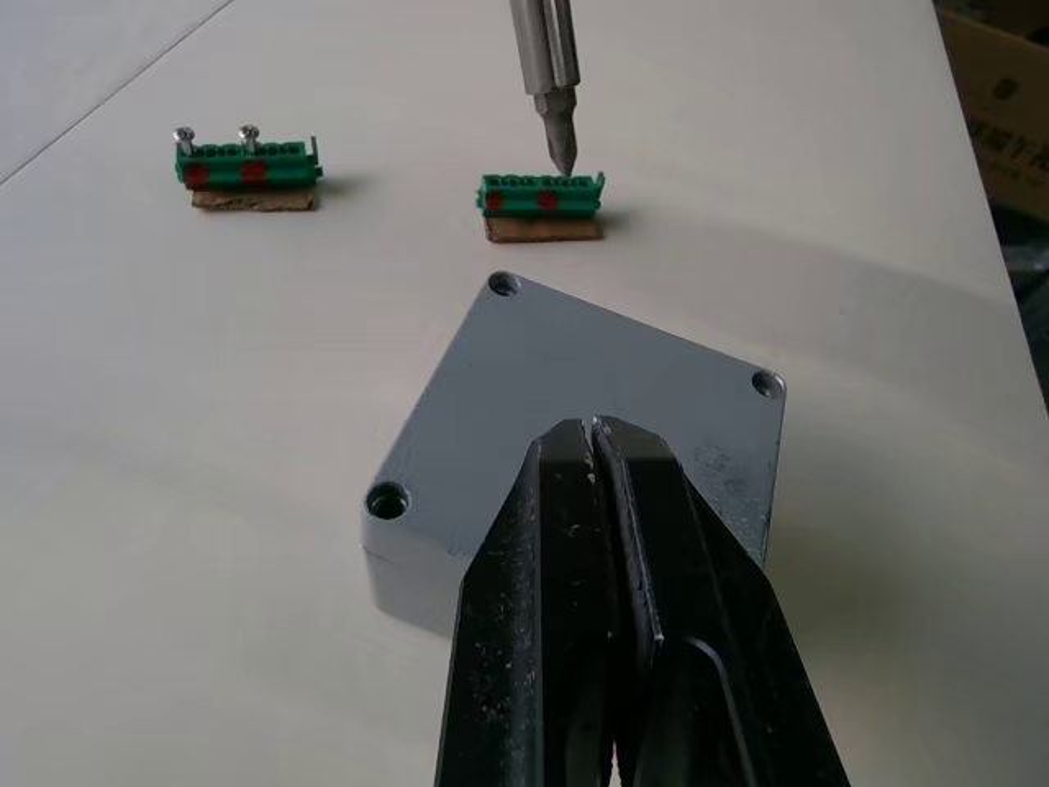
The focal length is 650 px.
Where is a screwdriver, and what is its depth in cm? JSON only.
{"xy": [554, 81], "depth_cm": 13.8}
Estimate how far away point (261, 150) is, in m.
0.23
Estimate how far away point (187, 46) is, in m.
0.29
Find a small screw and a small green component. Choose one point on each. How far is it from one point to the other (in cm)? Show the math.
Small screw: pixel (249, 131), depth ≈ 22.3 cm
Small green component: pixel (504, 195), depth ≈ 24.0 cm
Difference across the image ≈ 9.0 cm
Depth difference = 24.0 - 22.3 = 1.7 cm
Total distance = sqrt(difference across the image^2 + depth difference^2) = sqrt(9.0^2 + 1.7^2) = 9.2 cm
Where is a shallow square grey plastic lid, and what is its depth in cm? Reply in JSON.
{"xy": [536, 356], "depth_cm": 14.9}
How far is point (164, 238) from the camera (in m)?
0.22
